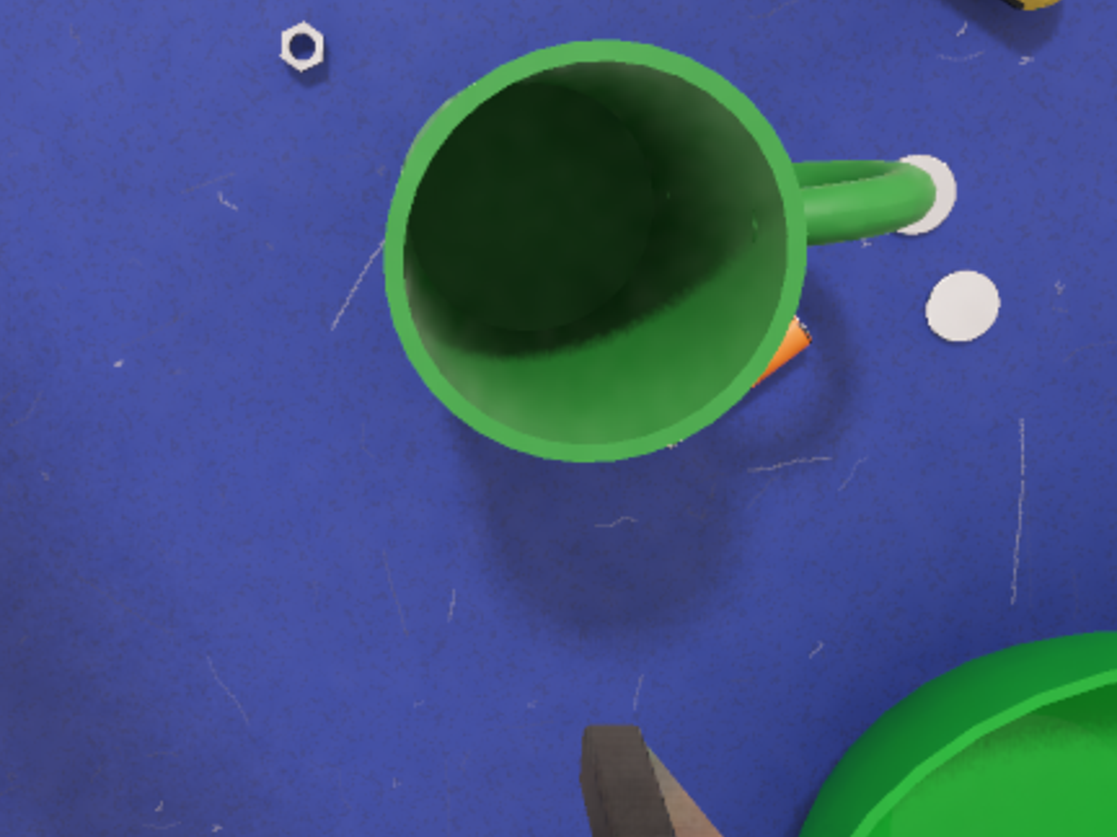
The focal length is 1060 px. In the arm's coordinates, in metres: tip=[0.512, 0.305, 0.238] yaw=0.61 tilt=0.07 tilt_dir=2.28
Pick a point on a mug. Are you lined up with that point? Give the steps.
Mug: at (611, 246)
Spot straight below the gripper: (343, 429)
Gap right in the image ≈ 0.066 m
Gap up in the image ≈ 0.049 m
Image right, in the arm's axes = (cos(yaw), sin(yaw)) = (cos(0.61), sin(0.61)) = (0.820, 0.573)
Image up, in the arm's axes = (-sin(yaw), cos(yaw)) = (-0.573, 0.820)
Move = gap right × image right + gap up × image up = 0.066 × (0.820, 0.573) + 0.049 × (-0.573, 0.820) = (0.026, 0.078) m
New position = tip + move = (0.512, 0.305) + (0.026, 0.078) = (0.538, 0.383) m
Distance to move = √(0.026² + 0.078²) = 0.082 m
Lined up (within 0.02 m)? 0.082 ≥ 0.02, so no
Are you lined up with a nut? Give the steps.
Nut: at (288, 47)
Spot straight below the gripper: (343, 429)
Gap right in the image ≈ -0.012 m
Gap up in the image ≈ 0.094 m
Image right, in the arm's axes = (cos(yaw), sin(yaw)) = (cos(0.61), sin(0.61)) = (0.820, 0.573)
Image up, in the arm's axes = (-sin(yaw), cos(yaw)) = (-0.573, 0.820)
Move = gap right × image right + gap up × image up = -0.012 × (0.820, 0.573) + 0.094 × (-0.573, 0.820) = (-0.064, 0.070) m
New position = tip + move = (0.512, 0.305) + (-0.064, 0.070) = (0.448, 0.375) m
Distance to move = √((-0.064)² + 0.070²) = 0.095 m
Lined up (within 0.02 m)? 0.095 ≥ 0.02, so no
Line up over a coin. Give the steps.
Coin: at (960, 306)
Spot straight below the gripper: (343, 429)
Gap right in the image ≈ 0.155 m
Gap up in the image ≈ 0.035 m
Image right, in the arm's axes = (cos(yaw), sin(yaw)) = (cos(0.61), sin(0.61)) = (0.820, 0.573)
Image up, in the arm's axes = (-sin(yaw), cos(yaw)) = (-0.573, 0.820)
Move = gap right × image right + gap up × image up = 0.155 × (0.820, 0.573) + 0.035 × (-0.573, 0.820) = (0.107, 0.118) m
New position = tip + move = (0.512, 0.305) + (0.107, 0.118) = (0.619, 0.423) m
Distance to move = √(0.107² + 0.118²) = 0.159 m
Lined up before moving (within 0.02 m)? 0.159 ≥ 0.02, so no
